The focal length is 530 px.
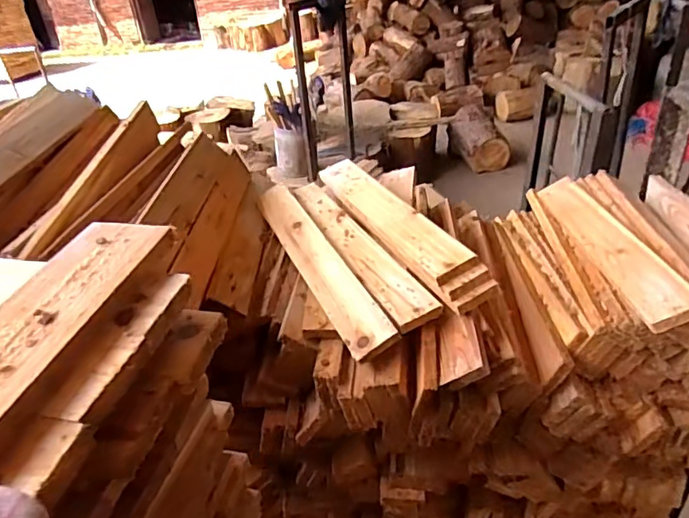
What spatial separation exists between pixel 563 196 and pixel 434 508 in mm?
710

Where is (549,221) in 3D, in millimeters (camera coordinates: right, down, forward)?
(412, -75, 1084)

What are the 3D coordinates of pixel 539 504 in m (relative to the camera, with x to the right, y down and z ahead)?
(0.361, 0.456, 0.983)

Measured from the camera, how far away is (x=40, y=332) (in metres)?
0.324

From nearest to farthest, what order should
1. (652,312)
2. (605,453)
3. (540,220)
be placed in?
(652,312), (605,453), (540,220)

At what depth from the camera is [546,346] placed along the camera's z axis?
2.642 ft

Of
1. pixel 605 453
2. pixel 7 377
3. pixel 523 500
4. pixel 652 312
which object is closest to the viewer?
pixel 7 377

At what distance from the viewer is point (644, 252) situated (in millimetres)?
831

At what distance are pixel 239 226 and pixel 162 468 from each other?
2.115ft

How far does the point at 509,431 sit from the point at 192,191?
2.151 feet

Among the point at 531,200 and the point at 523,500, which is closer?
the point at 523,500

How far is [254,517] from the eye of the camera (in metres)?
0.552

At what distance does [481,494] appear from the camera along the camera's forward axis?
1023mm

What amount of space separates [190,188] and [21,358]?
652 mm

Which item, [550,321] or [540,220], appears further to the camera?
[540,220]

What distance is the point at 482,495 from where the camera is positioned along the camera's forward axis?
102.2 centimetres

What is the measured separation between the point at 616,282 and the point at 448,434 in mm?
346

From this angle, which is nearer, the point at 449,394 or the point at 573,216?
the point at 449,394

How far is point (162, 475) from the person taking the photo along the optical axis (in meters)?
0.396

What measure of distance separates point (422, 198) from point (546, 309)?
322 millimetres

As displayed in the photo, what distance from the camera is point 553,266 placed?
0.976 metres

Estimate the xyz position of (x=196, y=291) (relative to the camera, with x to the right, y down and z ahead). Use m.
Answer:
(-0.228, 0.050, 0.805)

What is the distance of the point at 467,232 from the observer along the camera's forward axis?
1.116 meters
